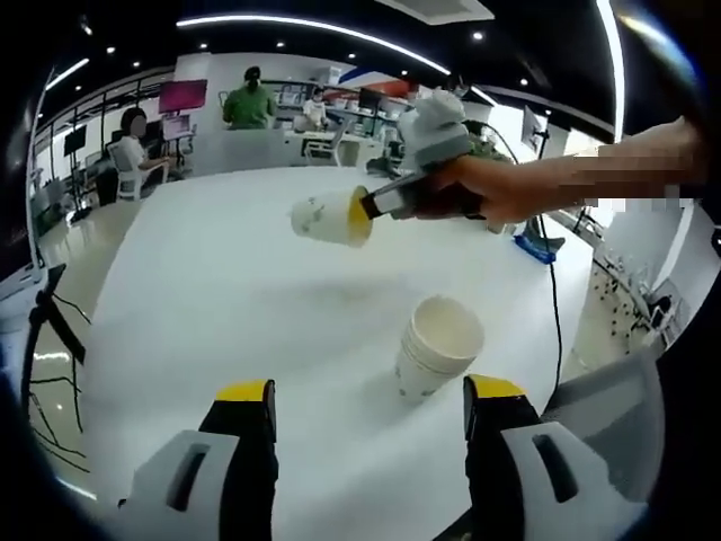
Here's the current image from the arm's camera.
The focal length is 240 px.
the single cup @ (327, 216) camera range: 26.2 cm
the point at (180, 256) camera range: 36.8 cm
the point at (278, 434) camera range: 18.5 cm
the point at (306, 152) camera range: 245.4 cm
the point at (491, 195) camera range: 21.1 cm
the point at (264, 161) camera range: 94.9 cm
